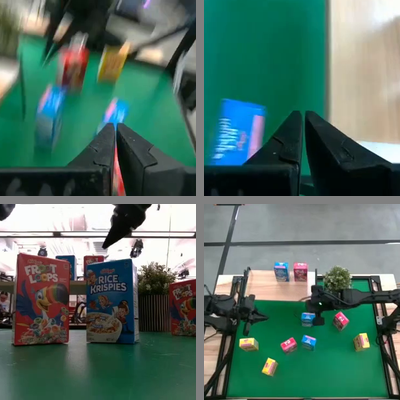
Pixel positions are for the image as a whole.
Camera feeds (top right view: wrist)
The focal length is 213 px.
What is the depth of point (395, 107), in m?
0.227
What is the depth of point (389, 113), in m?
0.222
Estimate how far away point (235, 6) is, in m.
0.356
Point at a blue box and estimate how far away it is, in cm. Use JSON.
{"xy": [236, 135], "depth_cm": 18.2}
